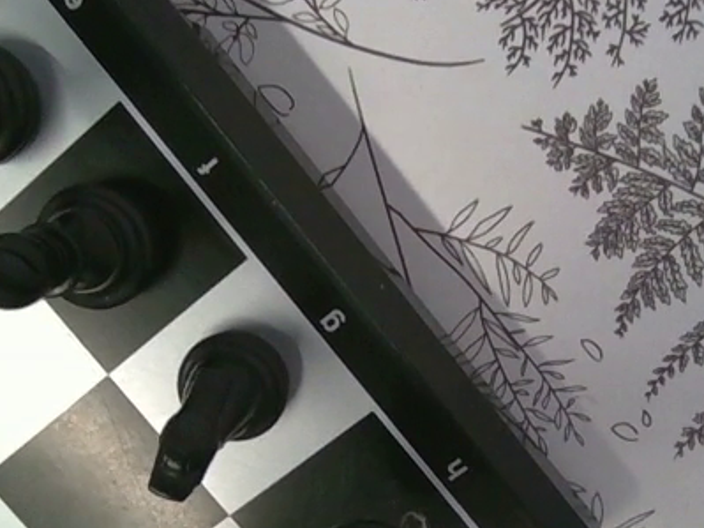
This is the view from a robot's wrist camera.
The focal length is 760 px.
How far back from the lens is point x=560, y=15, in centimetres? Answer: 12.7cm
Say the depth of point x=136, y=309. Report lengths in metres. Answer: 0.124m
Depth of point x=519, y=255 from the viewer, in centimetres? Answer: 13.3cm
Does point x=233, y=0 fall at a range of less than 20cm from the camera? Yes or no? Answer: yes
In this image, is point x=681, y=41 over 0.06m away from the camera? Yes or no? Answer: yes
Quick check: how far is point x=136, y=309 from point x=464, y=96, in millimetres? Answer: 65mm
